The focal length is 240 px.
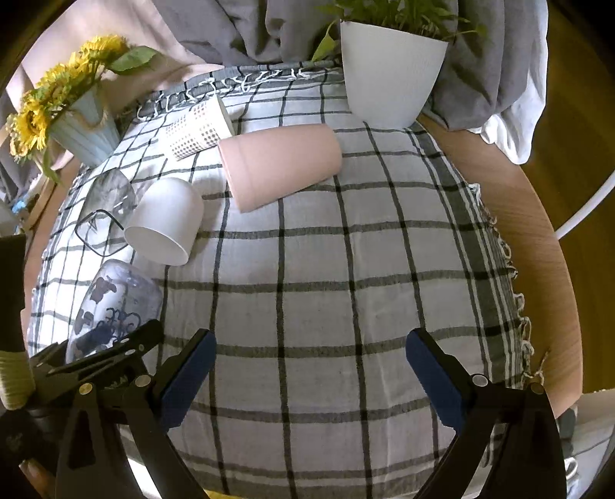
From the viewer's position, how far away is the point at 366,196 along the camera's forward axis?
0.232 m

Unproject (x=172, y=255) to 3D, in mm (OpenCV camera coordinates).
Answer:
(-129, -8, 193)

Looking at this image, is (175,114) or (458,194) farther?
(175,114)

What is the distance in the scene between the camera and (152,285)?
177 millimetres

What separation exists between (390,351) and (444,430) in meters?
0.090

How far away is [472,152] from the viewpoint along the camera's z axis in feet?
0.918

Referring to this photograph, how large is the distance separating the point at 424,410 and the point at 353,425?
0.058m

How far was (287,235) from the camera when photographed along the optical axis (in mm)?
216

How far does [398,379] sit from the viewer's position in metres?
0.159

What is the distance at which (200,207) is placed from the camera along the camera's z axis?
0.198 metres

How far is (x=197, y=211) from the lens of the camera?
0.194 meters

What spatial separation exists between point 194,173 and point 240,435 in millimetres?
291

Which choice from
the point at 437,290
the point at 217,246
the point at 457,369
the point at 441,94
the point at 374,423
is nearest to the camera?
the point at 457,369

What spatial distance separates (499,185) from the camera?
9.89 inches

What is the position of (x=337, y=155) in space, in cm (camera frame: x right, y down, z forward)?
(2.5, -10.2, 20.6)

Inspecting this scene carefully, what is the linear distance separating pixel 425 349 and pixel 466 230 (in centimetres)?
18.8

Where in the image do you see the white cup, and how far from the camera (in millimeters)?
[165, 221], 161 millimeters

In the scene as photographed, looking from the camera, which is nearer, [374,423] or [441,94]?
[374,423]
